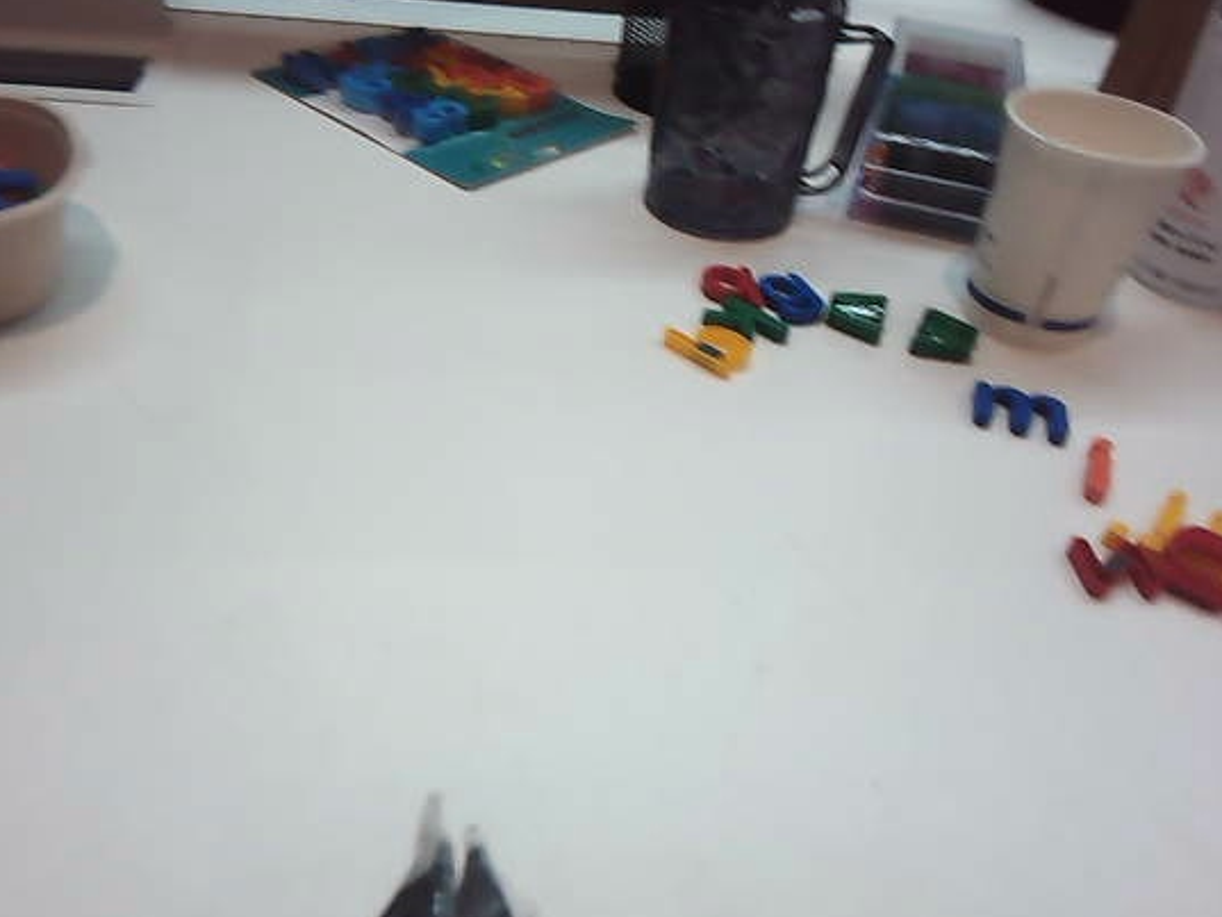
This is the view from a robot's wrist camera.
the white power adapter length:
not in the image
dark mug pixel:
<745, 117>
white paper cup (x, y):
<1072, 205>
